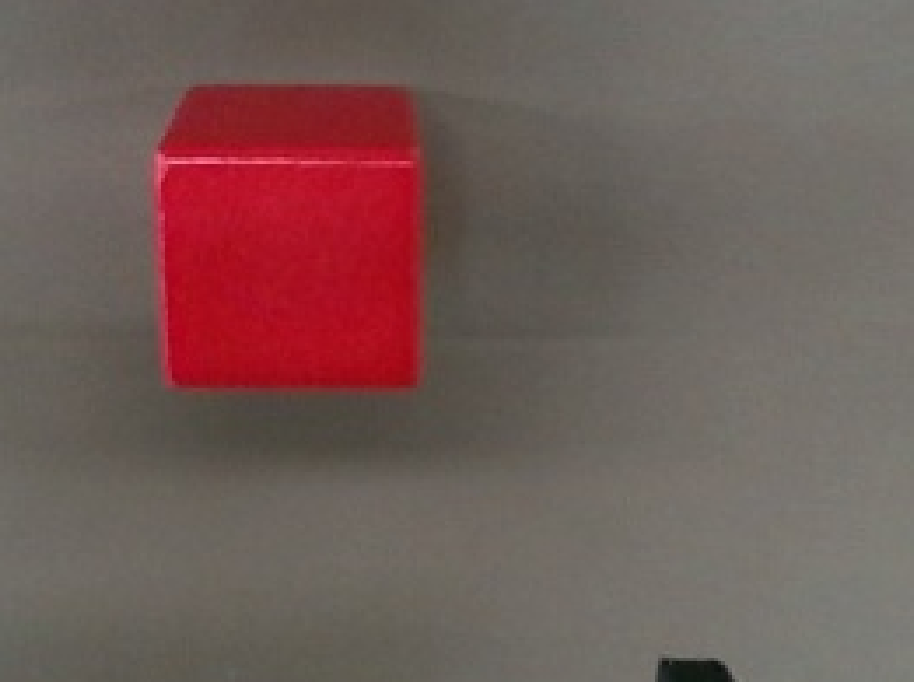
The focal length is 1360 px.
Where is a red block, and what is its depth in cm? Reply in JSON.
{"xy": [288, 187], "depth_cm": 25.0}
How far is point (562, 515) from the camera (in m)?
0.325
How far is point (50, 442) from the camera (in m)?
0.318
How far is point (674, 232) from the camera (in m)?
0.304
